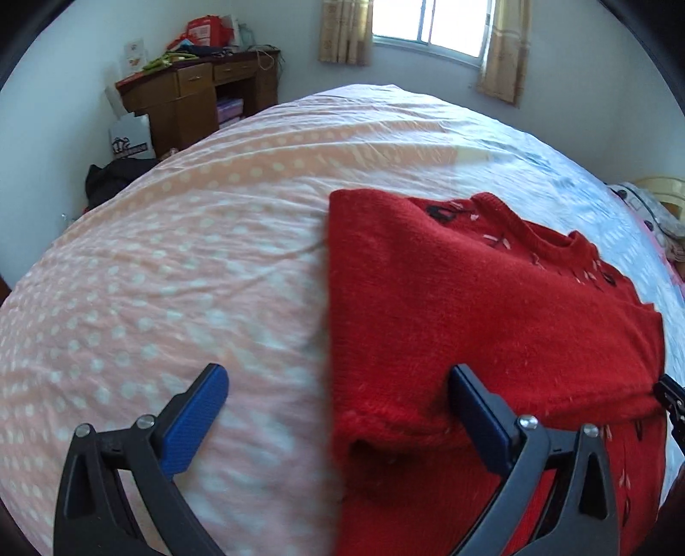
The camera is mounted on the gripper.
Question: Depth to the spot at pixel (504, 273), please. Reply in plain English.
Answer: As far as I can tell, the spot at pixel (504, 273) is 12.7 centimeters from the camera.

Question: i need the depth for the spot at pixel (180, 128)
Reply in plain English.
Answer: From the viewpoint of this photo, the spot at pixel (180, 128) is 100.2 centimeters away.

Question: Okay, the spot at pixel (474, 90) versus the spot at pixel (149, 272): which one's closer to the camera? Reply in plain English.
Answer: The nearer to the camera, of the spot at pixel (474, 90) and the spot at pixel (149, 272), is the spot at pixel (149, 272).

